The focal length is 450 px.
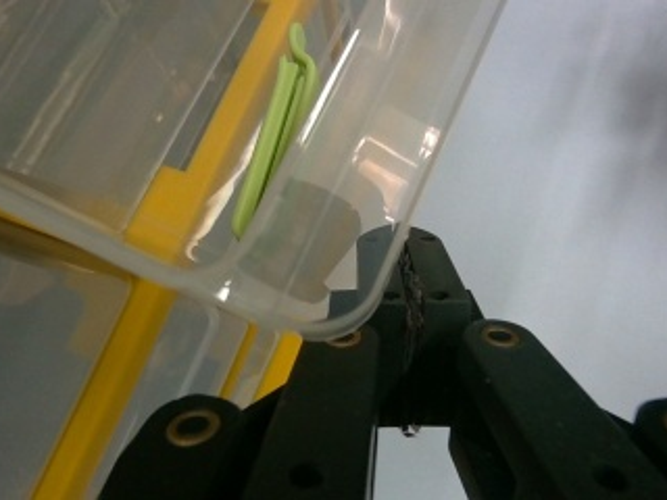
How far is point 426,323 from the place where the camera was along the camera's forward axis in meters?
0.081

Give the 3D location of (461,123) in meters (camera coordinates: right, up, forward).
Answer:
(0.103, 0.101, 0.359)

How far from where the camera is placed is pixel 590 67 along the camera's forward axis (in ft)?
1.175

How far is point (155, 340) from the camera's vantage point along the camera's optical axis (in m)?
0.130

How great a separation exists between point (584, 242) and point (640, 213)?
0.049 metres

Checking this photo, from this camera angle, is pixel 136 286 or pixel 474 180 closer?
pixel 136 286

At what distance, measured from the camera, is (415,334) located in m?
0.082

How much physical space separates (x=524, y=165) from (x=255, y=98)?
0.894ft

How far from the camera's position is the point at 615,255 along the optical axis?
0.323m

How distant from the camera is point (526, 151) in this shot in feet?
1.143

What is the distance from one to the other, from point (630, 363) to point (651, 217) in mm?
110

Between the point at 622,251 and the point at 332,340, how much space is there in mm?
325

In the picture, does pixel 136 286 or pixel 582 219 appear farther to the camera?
pixel 582 219

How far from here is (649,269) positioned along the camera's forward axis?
31.8cm

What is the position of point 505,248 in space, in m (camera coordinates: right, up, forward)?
(0.129, 0.001, 0.333)

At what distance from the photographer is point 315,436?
0.056 m

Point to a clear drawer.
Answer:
(224,157)
